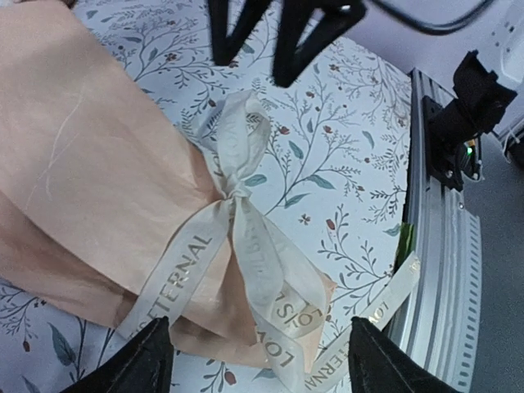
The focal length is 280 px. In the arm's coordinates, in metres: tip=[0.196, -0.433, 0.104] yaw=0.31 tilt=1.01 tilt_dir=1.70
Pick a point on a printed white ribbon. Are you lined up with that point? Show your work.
Printed white ribbon: at (270, 259)
Where the gripper would land if it went straight down: (231, 336)
Offset right in the image: about 0.021 m
Offset up in the image: about 0.045 m
Image right, in the arm's axes = (cos(yaw), sin(yaw)) = (cos(0.31), sin(0.31)) = (0.952, 0.305)
Image up, in the arm's axes = (-sin(yaw), cos(yaw)) = (-0.305, 0.952)
Move = offset right * image right + offset up * image up = 0.021 * (0.952, 0.305) + 0.045 * (-0.305, 0.952) = (0.006, 0.049) m
New position = tip + move = (0.196, -0.433) + (0.006, 0.049) = (0.202, -0.384) m
Length of the move = sqrt(0.006^2 + 0.049^2) = 0.049 m
Lined up (within 0.02 m)? 0.049 >= 0.02, so no
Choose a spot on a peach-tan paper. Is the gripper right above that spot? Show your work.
Peach-tan paper: at (101, 178)
Where the gripper would land if it went straight down: (231, 336)
Offset right in the image: about -0.088 m
Offset up in the image: about 0.081 m
Image right, in the arm's axes = (cos(yaw), sin(yaw)) = (cos(0.31), sin(0.31)) = (0.952, 0.305)
Image up, in the arm's axes = (-sin(yaw), cos(yaw)) = (-0.305, 0.952)
Move = offset right * image right + offset up * image up = -0.088 * (0.952, 0.305) + 0.081 * (-0.305, 0.952) = (-0.108, 0.050) m
New position = tip + move = (0.196, -0.433) + (-0.108, 0.050) = (0.088, -0.383) m
Length of the move = sqrt((-0.108)^2 + 0.050^2) = 0.119 m
Lined up (within 0.02 m)? 0.119 >= 0.02, so no
